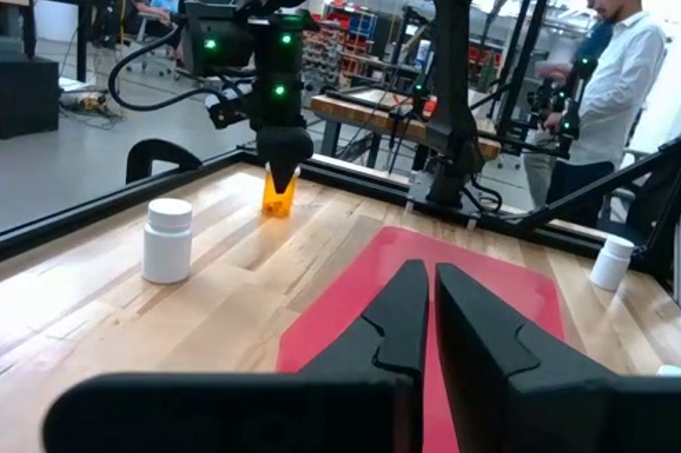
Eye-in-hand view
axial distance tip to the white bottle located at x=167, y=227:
26.5 cm.
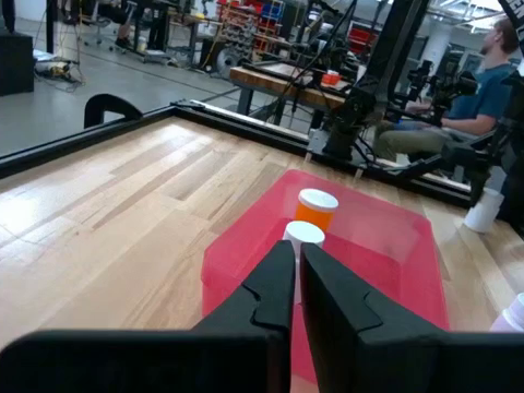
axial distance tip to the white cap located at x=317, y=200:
27.1 cm.
